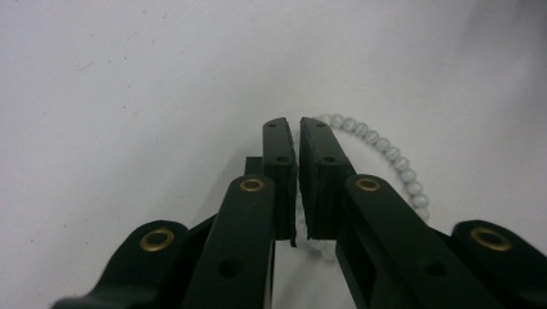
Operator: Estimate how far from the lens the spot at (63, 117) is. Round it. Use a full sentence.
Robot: The distance from the camera to the spot at (63, 117) is 0.13m.
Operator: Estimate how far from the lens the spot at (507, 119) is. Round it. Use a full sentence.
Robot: The distance from the camera to the spot at (507, 119) is 0.13m.
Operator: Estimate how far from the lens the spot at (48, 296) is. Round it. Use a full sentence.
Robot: The distance from the camera to the spot at (48, 296) is 0.11m.
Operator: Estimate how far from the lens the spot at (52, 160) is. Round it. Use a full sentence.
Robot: The distance from the camera to the spot at (52, 160) is 0.12m.
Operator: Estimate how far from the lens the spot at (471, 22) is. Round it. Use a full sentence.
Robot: The distance from the camera to the spot at (471, 22) is 0.15m.
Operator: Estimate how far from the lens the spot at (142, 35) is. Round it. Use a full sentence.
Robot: The distance from the camera to the spot at (142, 35) is 0.14m.
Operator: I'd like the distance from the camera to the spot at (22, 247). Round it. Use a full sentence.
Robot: The spot at (22, 247) appears at a camera distance of 0.11m.
